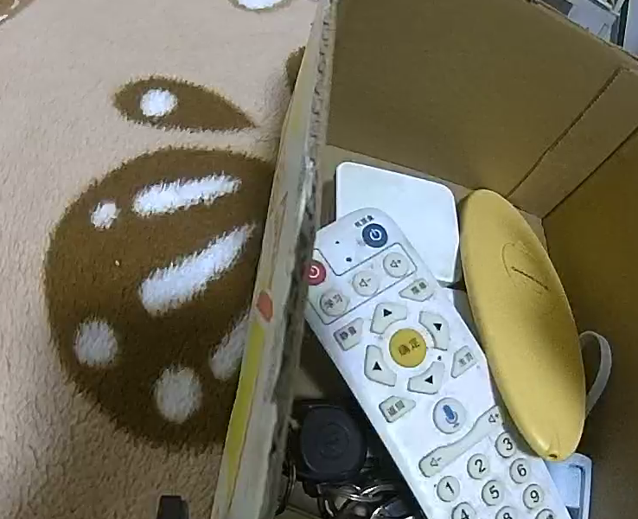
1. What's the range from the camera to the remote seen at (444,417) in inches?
5.7 in
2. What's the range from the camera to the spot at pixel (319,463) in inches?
6.0 in
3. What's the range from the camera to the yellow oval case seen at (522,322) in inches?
6.6 in
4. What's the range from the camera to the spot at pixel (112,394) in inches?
6.4 in
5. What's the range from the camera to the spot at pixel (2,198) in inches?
7.5 in
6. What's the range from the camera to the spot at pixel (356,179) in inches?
7.9 in
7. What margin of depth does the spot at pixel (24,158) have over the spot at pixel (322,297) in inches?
2.1 in
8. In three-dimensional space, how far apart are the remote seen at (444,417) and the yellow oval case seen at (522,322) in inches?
1.8 in
